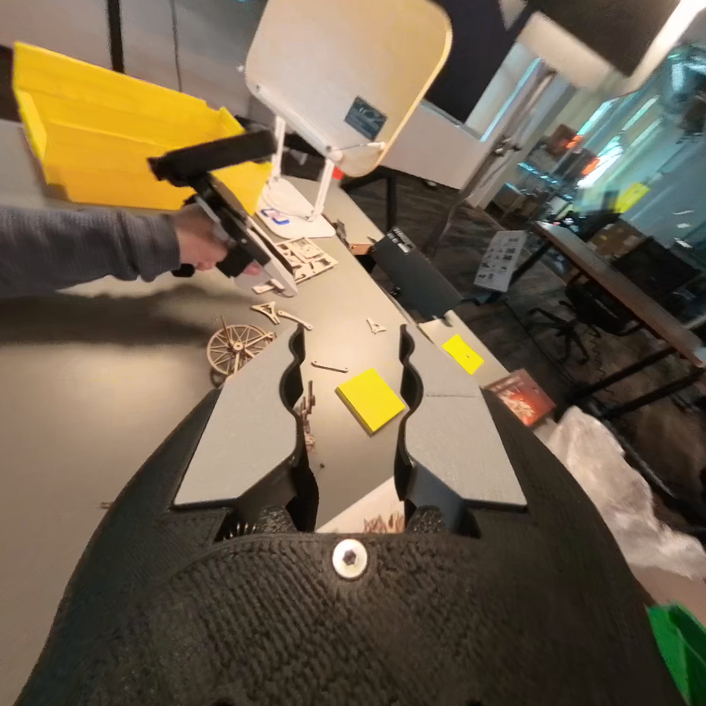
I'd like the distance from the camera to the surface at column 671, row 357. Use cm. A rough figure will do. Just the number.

446

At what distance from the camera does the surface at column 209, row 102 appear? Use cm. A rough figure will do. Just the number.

231

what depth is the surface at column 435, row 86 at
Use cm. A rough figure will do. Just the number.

164

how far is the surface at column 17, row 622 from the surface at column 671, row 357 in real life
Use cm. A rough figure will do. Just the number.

658

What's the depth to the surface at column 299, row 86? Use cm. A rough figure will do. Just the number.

52

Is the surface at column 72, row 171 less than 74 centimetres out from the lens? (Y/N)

Y

